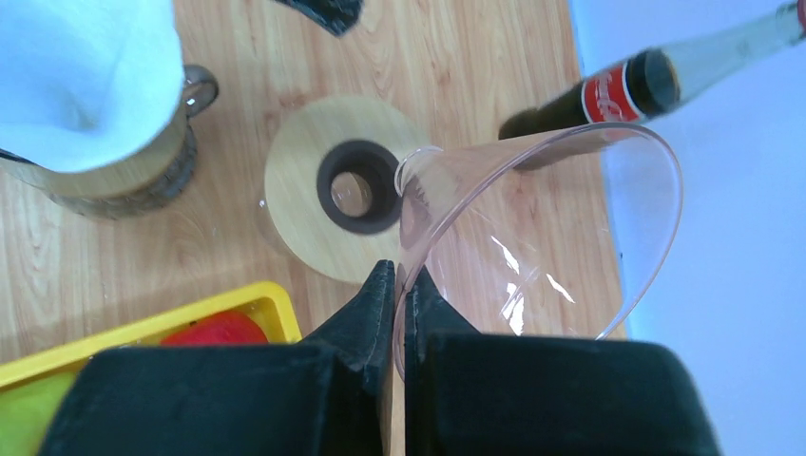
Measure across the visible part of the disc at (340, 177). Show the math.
Physical size ~ 11.3 cm
Endpoints: (314, 269), (363, 97)
Size in pixels = sqrt((363 - 314)**2 + (269 - 97)**2) = 179 px
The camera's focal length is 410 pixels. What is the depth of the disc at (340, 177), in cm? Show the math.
Depth = focal length * physical size / size in pixels = 410 * 11.3 / 179 = 25.9 cm
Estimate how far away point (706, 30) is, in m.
0.472
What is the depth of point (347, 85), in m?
0.419
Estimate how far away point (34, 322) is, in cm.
28.6
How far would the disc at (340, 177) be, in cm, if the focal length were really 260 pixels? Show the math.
Depth = focal length * physical size / size in pixels = 260 * 11.3 / 179 = 16.4 cm
